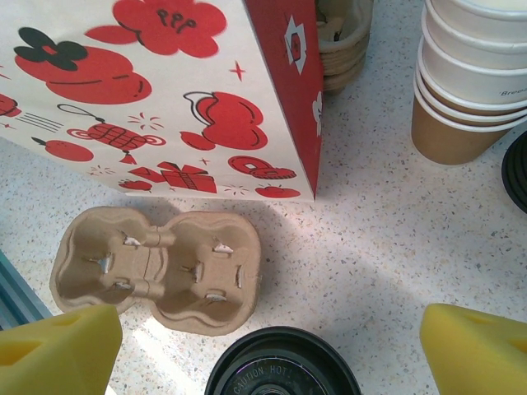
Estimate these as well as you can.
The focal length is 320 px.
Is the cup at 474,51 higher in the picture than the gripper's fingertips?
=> yes
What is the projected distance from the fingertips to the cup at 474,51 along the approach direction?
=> 11.2 cm
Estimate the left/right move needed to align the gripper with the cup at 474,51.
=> right 10.5 cm
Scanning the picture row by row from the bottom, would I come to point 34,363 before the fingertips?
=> yes
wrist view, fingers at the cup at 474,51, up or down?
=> up
